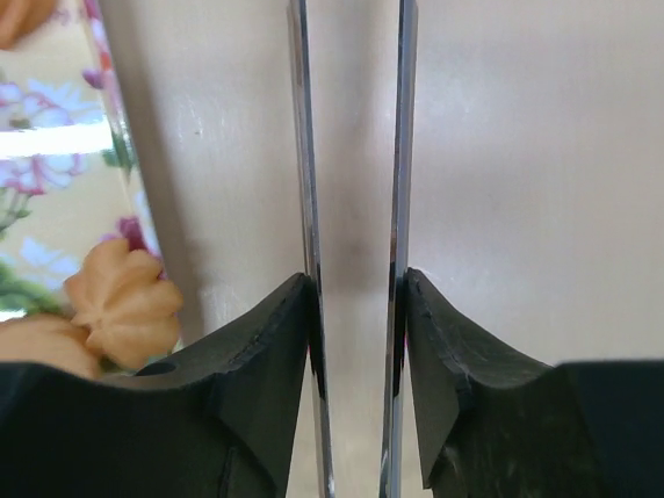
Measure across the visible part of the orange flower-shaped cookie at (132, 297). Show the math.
Real size ≈ 2.9 cm
Endpoints: (88, 328), (161, 279)
Size in pixels = √((161 − 88)² + (328 − 279)²) = 88 px
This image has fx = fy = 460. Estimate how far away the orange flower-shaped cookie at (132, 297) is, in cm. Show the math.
Distance from the camera = focal length × real size ÷ size in pixels = 460 × 2.9 ÷ 88 = 15.2 cm
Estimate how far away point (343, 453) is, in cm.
19.6
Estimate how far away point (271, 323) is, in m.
0.099
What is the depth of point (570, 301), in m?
0.196
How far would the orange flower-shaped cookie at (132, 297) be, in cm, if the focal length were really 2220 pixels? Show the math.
Distance from the camera = focal length × real size ÷ size in pixels = 2220 × 2.9 ÷ 88 = 73.2 cm
